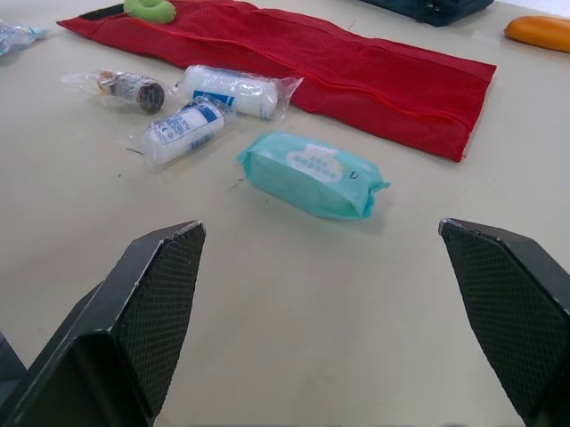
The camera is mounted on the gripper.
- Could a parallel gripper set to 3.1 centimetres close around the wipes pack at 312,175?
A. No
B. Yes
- A
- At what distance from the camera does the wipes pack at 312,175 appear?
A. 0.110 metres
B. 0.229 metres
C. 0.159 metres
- B
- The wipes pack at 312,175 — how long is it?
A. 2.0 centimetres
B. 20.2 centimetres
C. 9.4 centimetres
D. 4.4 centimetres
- C
